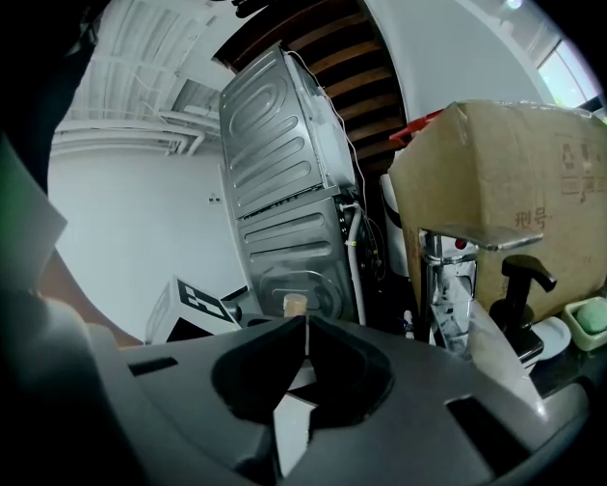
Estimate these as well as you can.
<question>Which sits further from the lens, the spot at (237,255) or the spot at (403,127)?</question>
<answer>The spot at (237,255).</answer>
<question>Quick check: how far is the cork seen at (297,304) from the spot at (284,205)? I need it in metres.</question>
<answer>Estimated: 0.40 m.</answer>
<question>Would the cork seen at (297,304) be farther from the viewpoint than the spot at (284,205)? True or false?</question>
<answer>false</answer>
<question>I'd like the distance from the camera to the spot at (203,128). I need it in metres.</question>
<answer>1.41 m from the camera.</answer>
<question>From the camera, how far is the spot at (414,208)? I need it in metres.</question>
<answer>Maybe 0.26 m.</answer>
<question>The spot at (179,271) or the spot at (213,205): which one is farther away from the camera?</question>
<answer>The spot at (213,205) is further.</answer>
